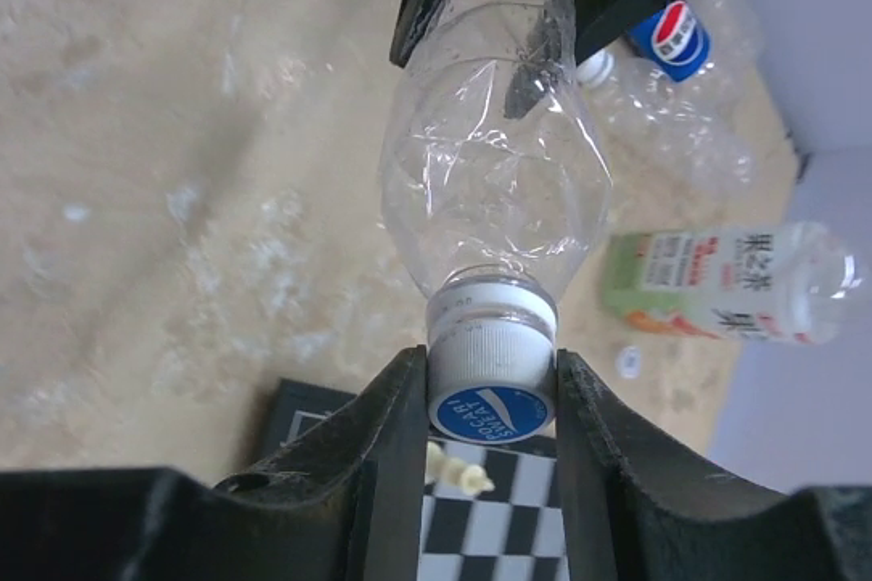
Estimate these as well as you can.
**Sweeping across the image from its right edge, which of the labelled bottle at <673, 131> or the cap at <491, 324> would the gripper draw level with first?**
the labelled bottle

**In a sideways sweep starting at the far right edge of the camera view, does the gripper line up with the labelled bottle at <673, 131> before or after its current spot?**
before

